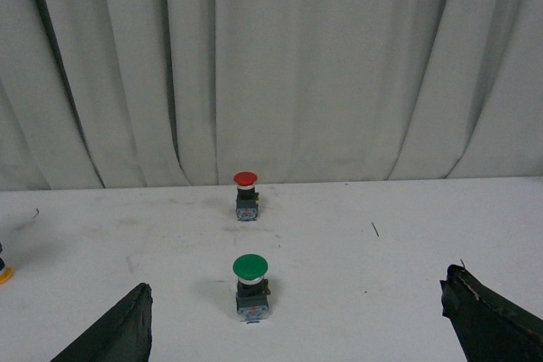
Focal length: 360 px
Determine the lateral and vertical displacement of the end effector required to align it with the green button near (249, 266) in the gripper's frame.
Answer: left: 15 millimeters, down: 186 millimeters
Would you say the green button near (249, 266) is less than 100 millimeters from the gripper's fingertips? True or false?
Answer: false
